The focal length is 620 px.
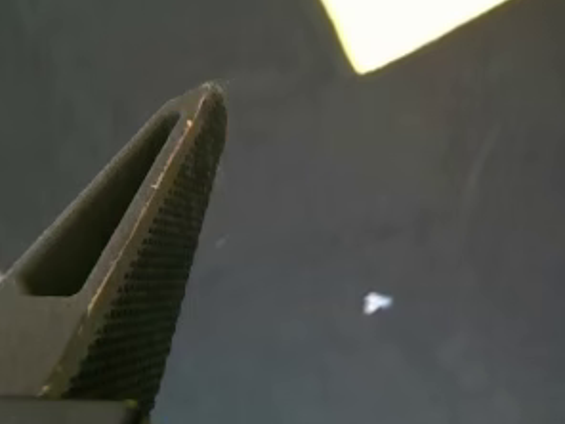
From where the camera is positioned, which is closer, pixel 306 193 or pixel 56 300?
pixel 56 300

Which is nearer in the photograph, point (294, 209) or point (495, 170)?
point (495, 170)

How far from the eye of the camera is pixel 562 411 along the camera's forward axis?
0.34 metres

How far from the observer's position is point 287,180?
335 millimetres

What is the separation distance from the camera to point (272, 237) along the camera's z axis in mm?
361

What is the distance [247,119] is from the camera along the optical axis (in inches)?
12.82

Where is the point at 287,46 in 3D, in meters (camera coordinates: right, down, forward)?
(0.003, -0.079, 0.294)

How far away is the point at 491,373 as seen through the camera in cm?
34.6

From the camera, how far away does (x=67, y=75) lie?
362 mm

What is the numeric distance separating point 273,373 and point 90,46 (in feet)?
0.75

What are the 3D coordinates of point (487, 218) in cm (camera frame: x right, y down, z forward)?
(10.3, 0.4, 29.7)

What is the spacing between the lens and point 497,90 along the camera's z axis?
26.2 centimetres

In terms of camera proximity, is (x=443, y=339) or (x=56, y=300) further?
(x=443, y=339)

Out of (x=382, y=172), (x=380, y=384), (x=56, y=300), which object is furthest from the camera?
(x=380, y=384)

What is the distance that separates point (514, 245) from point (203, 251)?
185mm

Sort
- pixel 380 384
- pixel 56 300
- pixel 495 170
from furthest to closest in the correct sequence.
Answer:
pixel 380 384, pixel 495 170, pixel 56 300

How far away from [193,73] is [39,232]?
182 millimetres

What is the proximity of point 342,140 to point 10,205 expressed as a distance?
0.24 meters

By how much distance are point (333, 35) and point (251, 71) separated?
4.9cm

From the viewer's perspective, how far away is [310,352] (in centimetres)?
39.7

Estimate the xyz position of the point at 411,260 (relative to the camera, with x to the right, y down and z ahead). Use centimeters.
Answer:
(7.0, 2.6, 33.0)

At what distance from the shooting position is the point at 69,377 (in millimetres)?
74

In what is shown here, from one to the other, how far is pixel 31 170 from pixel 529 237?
11.90 inches
